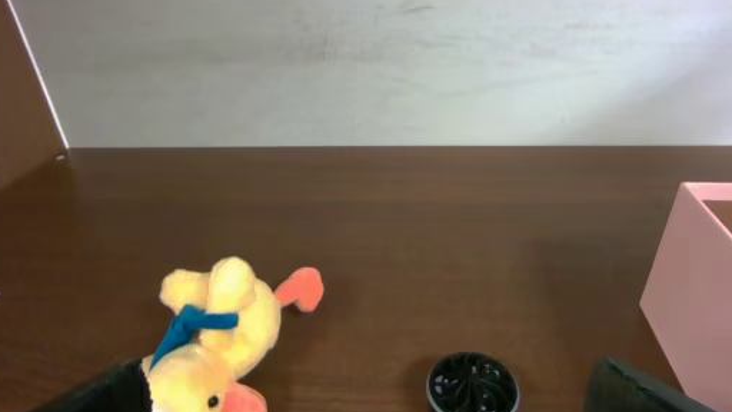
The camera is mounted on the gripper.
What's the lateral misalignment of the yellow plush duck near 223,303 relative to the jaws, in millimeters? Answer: Roughly 88mm to the left.
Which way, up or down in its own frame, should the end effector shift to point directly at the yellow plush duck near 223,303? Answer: Move down.
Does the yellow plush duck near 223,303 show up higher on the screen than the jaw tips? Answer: Yes.
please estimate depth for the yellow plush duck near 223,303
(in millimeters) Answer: I'd say 276mm.
